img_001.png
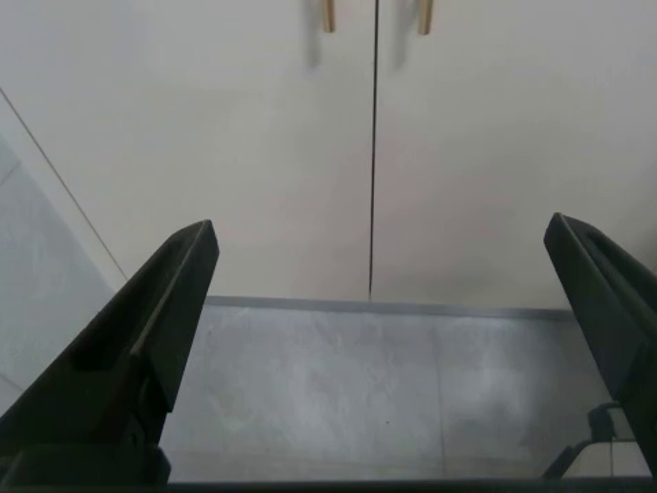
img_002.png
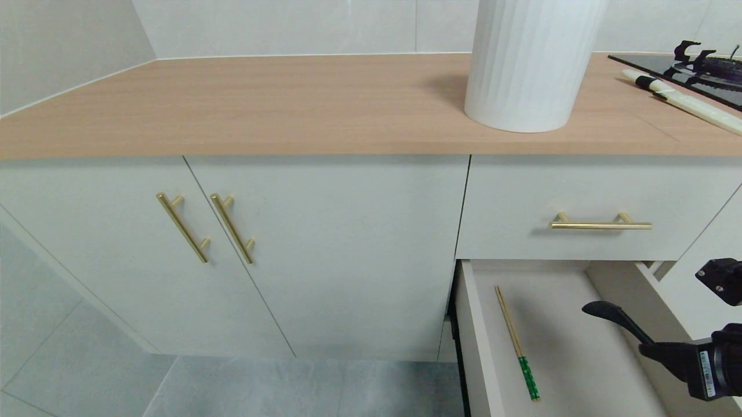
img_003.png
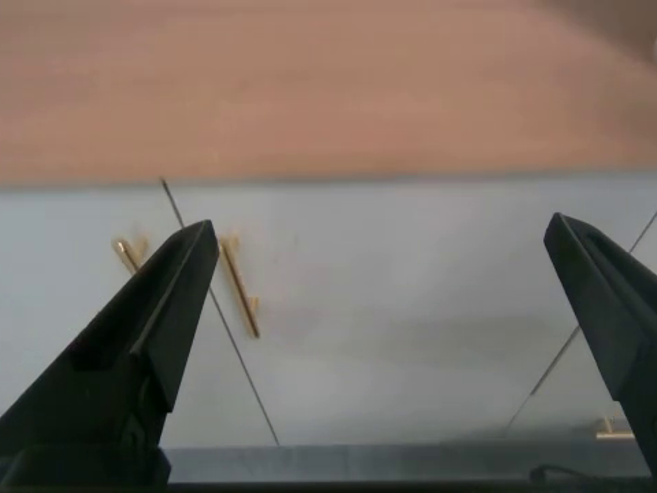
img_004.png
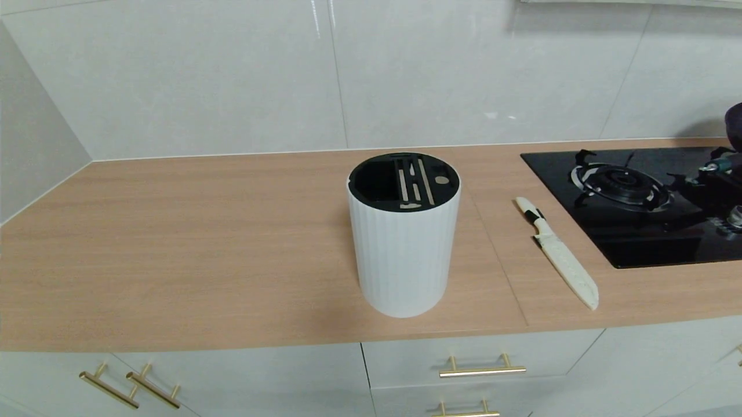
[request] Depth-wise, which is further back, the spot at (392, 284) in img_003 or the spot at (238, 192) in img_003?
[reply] The spot at (392, 284) in img_003.
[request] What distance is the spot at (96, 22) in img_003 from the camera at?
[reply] 47 cm.
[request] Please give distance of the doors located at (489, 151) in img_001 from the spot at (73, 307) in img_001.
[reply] 64 cm.
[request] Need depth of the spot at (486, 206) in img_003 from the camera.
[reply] 35 cm.
